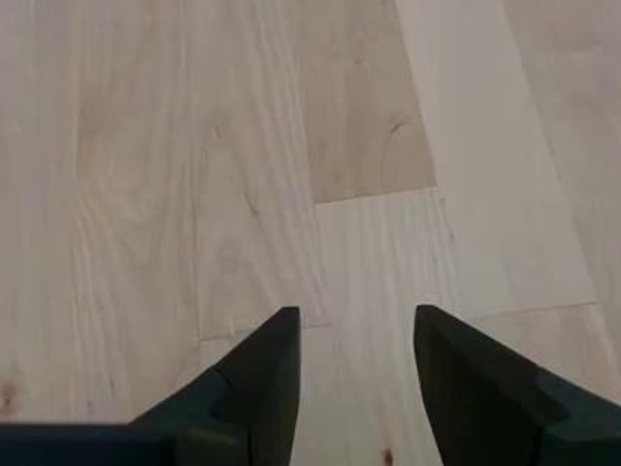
Who's closer to the camera, the point at (252, 407) or the point at (599, 18)? the point at (252, 407)
Is the point at (460, 203) less than 0.4 m away from where the picture was taken? (yes/no) yes
Find the distance between the point at (547, 161) and the point at (30, 93). Round it. 0.21 m
